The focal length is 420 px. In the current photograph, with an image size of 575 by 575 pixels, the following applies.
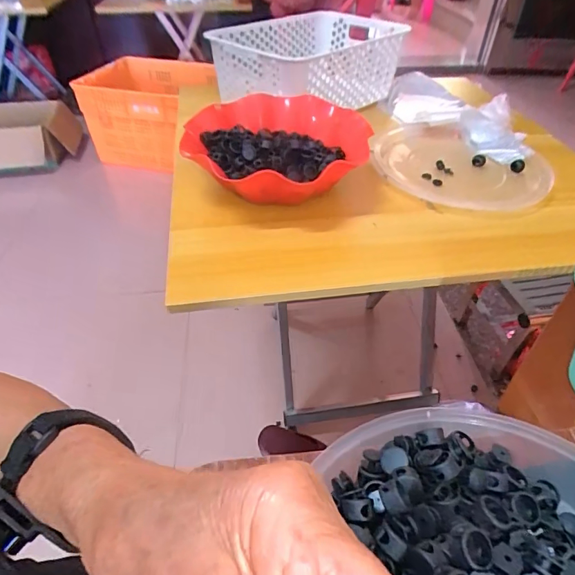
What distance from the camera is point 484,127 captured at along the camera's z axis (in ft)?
2.119

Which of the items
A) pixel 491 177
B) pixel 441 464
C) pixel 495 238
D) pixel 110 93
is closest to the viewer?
pixel 441 464

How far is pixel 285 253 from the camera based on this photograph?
450 mm

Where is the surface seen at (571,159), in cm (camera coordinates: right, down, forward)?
(43.6, -19.5, 64.0)

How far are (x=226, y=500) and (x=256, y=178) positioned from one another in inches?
14.30

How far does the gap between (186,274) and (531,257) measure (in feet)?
1.212

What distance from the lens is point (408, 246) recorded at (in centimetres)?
46.5

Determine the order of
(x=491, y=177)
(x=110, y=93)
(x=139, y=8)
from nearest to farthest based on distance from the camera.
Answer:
(x=491, y=177)
(x=110, y=93)
(x=139, y=8)

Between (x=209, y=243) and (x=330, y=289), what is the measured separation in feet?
0.475

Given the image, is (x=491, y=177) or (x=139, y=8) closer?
(x=491, y=177)

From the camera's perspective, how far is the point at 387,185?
1.794ft

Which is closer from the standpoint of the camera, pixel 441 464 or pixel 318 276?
pixel 441 464

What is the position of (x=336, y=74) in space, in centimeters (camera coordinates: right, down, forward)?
(7.8, -33.7, 66.2)

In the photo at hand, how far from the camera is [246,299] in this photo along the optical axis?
40.6 centimetres

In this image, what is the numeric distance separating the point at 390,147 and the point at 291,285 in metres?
0.352

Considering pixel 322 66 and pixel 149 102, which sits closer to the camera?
pixel 322 66

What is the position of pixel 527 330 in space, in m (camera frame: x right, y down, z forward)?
(0.507, 0.091, 0.882)

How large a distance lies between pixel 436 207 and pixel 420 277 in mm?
145

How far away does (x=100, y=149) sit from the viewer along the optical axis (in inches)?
60.64

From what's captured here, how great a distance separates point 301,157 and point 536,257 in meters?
0.285

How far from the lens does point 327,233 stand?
48.1cm

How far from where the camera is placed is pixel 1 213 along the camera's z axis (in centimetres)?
161.4

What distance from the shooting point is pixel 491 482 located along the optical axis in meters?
0.238
